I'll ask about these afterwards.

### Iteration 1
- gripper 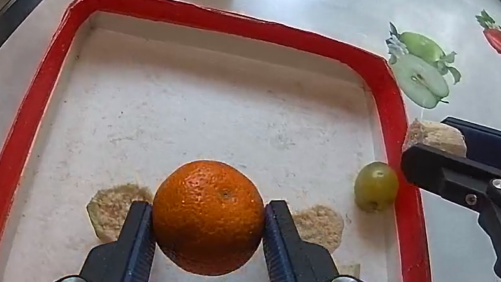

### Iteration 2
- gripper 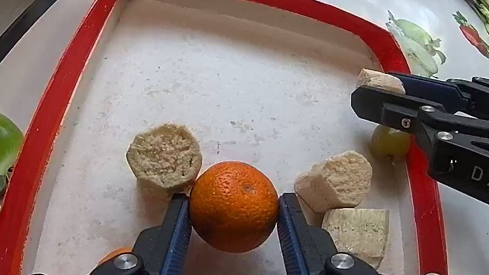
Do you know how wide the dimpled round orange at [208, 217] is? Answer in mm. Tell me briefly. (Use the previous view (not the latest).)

Roughly 33 millimeters.

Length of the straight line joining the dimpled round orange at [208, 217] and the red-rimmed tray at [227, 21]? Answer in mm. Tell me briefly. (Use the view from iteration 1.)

Roughly 156 millimeters in a straight line.

